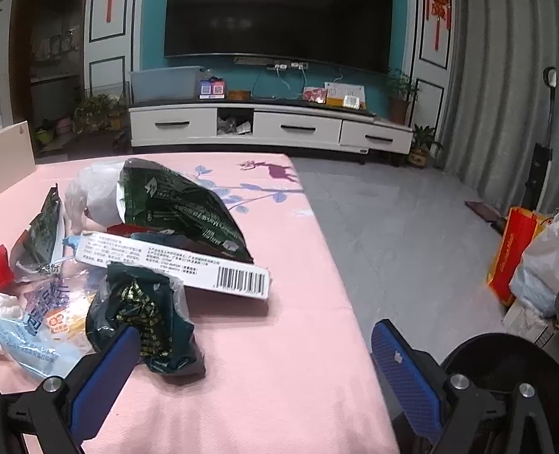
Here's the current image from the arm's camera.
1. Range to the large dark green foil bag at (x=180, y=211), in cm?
20.8 cm from the camera.
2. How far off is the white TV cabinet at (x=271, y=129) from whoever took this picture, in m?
1.776 m.
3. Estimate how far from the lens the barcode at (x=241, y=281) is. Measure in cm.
About 18.1 cm.
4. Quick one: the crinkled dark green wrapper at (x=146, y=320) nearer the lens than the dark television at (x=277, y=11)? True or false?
true
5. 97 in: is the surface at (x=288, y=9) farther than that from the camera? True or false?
false
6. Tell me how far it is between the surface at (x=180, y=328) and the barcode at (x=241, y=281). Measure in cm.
About 5.8 cm.
